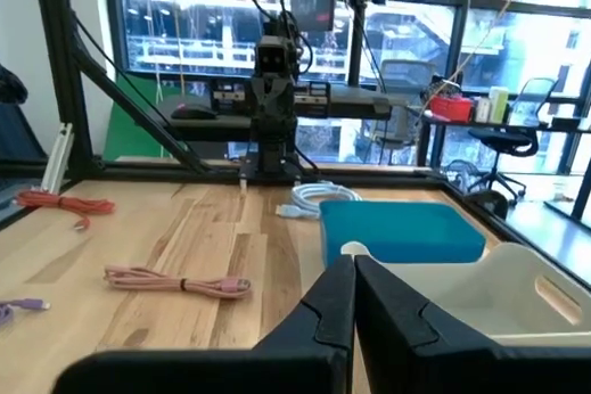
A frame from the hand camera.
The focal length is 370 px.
Question: Determine how far the end effector tips are from the blue bin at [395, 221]. Roughly is fine.
Answer: Around 410mm, I'd say.

